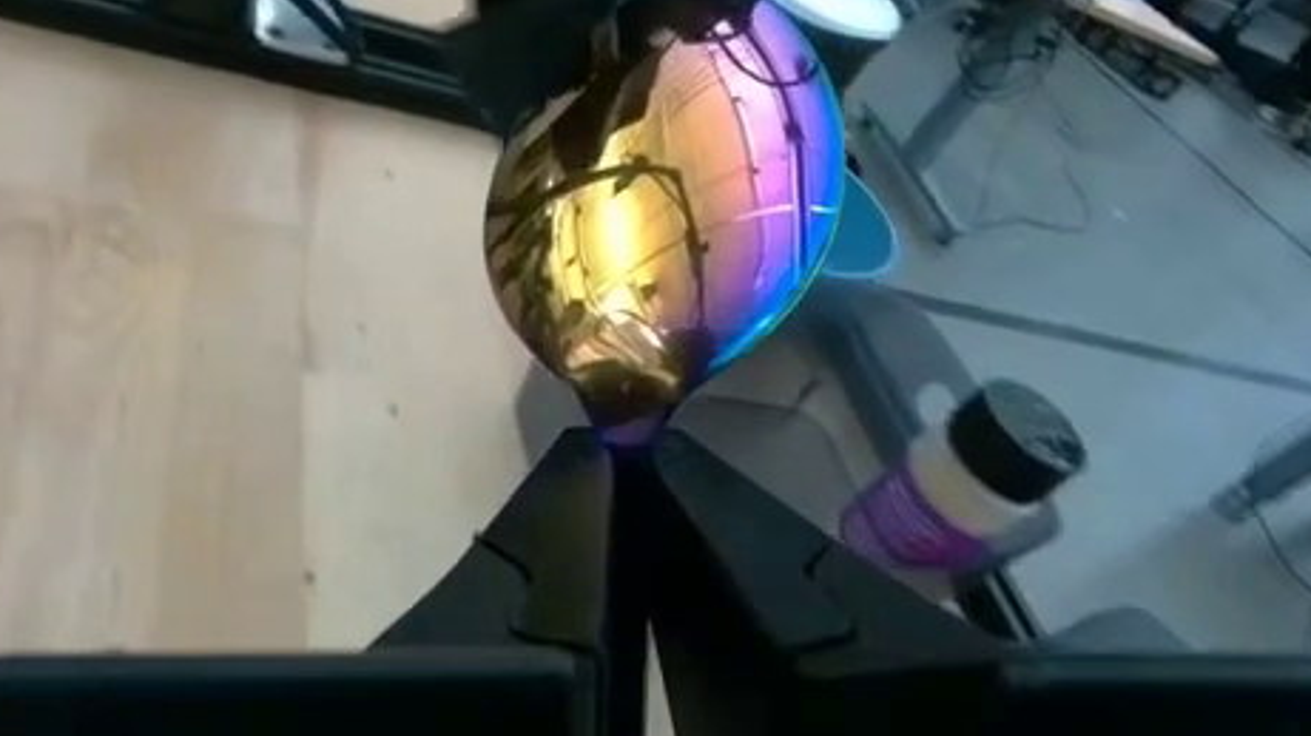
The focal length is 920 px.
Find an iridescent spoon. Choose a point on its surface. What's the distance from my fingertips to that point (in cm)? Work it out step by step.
Where the fingertips would meet: at (620, 461), depth ≈ 10.9 cm
Iridescent spoon: at (669, 177), depth ≈ 10.6 cm
Forward = object depth - fingertip depth = 10.6 - 10.9 = -0.3 cm
Right of the fingertips ≈ 0.5 cm
Down from the fingertips ≈ -3.3 cm
Total distance = sqrt(forward^2 + right^2 + down^2) = sqrt((-0.3)^2 + 0.5^2 + (-3.3)^2) = 3.4 cm
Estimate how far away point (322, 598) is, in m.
0.306
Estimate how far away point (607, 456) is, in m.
0.095
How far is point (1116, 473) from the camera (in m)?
2.235
